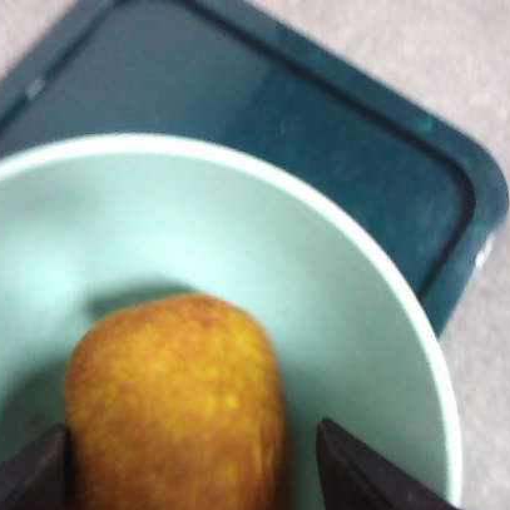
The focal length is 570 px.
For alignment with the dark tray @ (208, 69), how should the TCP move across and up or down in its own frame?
right: 0.4 cm, up: 7.7 cm
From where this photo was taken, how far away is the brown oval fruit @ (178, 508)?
about 10.7 cm
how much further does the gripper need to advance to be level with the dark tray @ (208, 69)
about 11.2 cm
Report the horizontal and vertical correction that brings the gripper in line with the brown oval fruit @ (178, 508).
left: 0.4 cm, down: 0.3 cm
